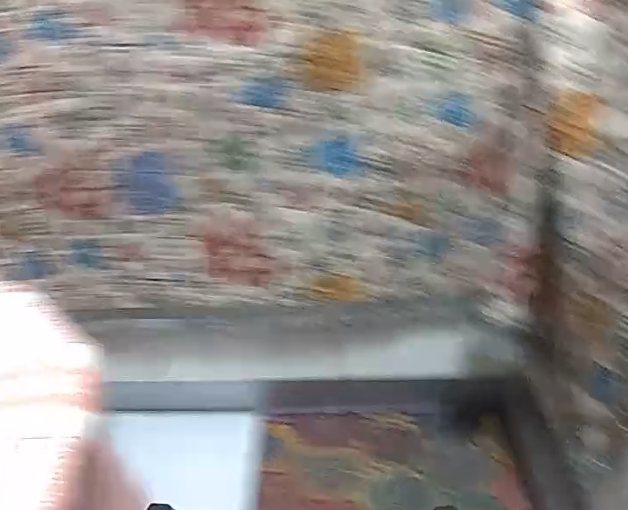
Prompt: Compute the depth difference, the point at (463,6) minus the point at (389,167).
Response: About -9.2 centimeters

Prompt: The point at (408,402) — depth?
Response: About 91.2 centimeters

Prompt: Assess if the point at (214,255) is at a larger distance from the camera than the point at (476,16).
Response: Yes

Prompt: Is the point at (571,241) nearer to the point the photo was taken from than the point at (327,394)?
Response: Yes

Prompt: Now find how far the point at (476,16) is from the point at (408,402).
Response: About 65.3 centimeters

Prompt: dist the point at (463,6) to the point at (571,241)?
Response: About 32.5 centimeters

